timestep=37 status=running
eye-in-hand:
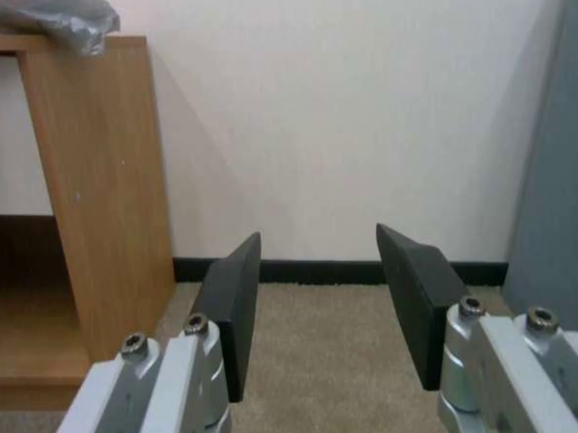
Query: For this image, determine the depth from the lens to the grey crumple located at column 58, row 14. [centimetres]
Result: about 39 cm
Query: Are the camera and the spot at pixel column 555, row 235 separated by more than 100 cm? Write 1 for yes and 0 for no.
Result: 0
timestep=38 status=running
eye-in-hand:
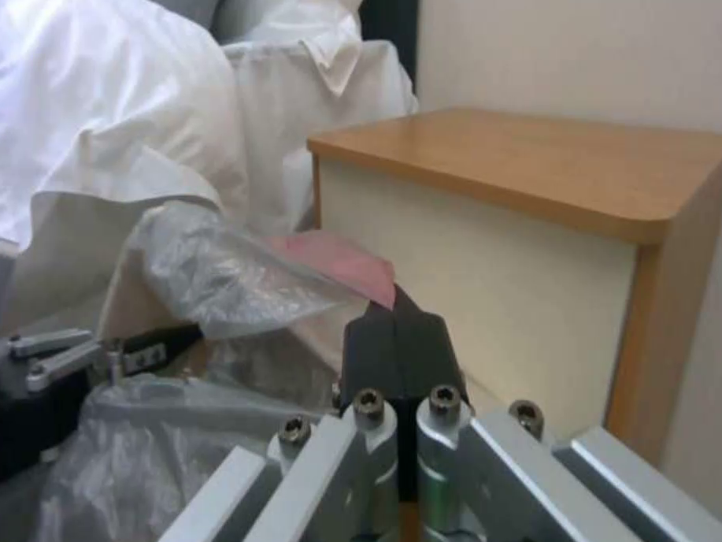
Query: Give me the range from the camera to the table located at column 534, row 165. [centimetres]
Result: about 35 cm
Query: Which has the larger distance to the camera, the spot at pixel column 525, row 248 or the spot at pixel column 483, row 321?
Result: the spot at pixel column 483, row 321
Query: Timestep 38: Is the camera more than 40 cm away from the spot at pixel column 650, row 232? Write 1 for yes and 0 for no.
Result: 0
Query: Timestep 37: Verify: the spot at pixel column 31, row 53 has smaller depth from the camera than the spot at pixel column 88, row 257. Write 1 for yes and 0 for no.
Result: 1
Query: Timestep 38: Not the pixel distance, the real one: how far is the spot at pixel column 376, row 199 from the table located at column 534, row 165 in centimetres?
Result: about 17 cm
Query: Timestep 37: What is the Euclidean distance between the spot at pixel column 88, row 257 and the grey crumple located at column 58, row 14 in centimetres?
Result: about 25 cm
